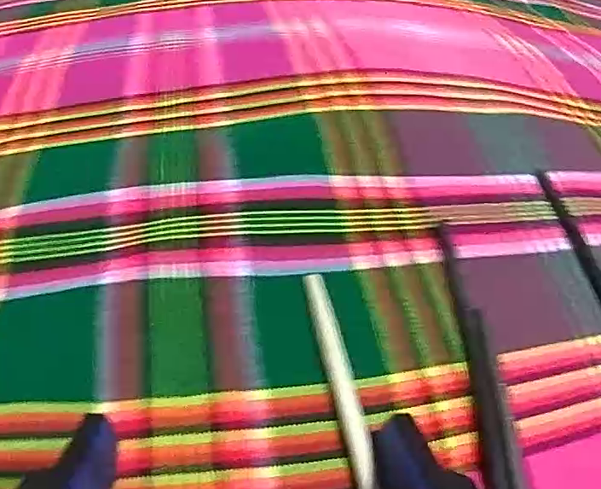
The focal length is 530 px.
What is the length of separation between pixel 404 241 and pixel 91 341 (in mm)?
101

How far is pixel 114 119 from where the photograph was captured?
0.20 metres

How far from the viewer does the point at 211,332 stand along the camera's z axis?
0.455 ft

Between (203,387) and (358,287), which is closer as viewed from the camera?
(203,387)

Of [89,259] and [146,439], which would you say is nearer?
[146,439]

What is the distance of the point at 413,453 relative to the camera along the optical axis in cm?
9.8

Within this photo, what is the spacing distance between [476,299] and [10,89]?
22.6cm

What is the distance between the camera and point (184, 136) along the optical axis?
0.640ft

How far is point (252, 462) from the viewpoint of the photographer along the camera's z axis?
115mm

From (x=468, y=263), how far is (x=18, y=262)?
0.14 meters

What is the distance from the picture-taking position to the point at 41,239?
0.16 metres

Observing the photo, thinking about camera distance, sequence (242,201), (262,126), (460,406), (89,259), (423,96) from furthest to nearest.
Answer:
(423,96), (262,126), (242,201), (89,259), (460,406)

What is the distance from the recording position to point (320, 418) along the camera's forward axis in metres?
0.12

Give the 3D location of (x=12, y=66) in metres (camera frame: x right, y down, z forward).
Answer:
(-0.150, -0.099, 0.239)

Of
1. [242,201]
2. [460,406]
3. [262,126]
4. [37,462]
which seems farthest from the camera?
[262,126]

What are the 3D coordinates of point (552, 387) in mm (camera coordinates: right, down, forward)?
(74, 39, 135)

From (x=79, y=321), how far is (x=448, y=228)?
0.12 m

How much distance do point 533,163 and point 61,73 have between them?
0.22 metres

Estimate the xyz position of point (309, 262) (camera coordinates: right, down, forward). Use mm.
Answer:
(3, 5, 158)

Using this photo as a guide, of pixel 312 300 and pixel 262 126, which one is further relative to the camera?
pixel 262 126

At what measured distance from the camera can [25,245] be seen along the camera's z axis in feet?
0.50

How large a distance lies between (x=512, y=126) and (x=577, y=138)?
0.125 feet

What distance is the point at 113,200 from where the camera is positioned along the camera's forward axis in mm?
169
